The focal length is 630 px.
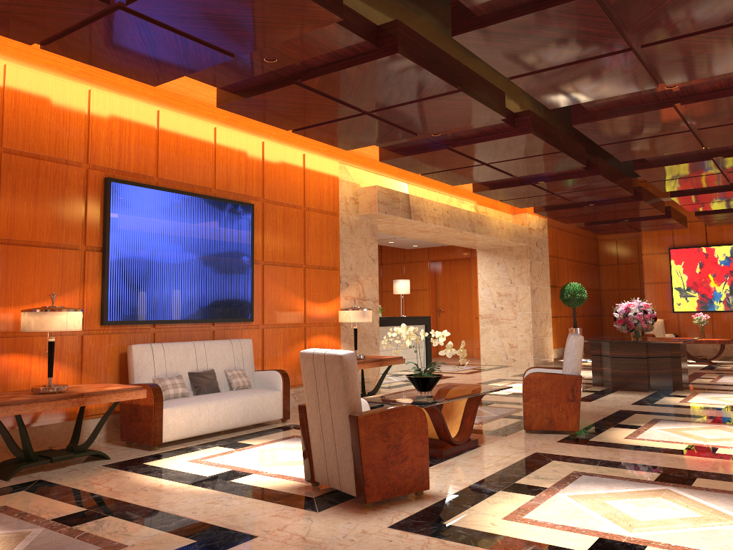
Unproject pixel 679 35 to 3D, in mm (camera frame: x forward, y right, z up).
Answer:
(4864, 2402, 1642)

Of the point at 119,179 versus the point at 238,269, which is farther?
the point at 238,269

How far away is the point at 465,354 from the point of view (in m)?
5.45

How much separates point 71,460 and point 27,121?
3.01 m

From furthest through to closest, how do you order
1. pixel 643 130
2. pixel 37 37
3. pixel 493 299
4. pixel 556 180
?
pixel 493 299
pixel 556 180
pixel 643 130
pixel 37 37

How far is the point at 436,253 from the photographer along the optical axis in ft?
57.5

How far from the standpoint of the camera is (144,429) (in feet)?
18.9

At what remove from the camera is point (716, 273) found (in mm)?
16458

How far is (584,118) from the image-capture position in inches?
279

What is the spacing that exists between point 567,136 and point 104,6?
6.21 metres

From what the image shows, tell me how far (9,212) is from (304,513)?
3.75 m

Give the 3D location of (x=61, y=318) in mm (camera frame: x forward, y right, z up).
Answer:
(5012, -2407, -543)

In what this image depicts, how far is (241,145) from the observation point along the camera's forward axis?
7854 millimetres

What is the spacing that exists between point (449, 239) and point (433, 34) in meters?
6.86

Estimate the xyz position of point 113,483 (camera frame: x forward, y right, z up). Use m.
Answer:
(4.60, -1.83, -1.70)

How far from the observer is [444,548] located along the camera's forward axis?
323 centimetres

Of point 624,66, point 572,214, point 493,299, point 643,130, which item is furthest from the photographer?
point 493,299

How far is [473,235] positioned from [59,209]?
8.45 metres

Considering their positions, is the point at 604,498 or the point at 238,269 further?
the point at 238,269

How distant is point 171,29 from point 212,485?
10.9ft

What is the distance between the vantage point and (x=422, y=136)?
7854 mm

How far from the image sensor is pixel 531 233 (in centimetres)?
1483

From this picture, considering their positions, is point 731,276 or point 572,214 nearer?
point 572,214
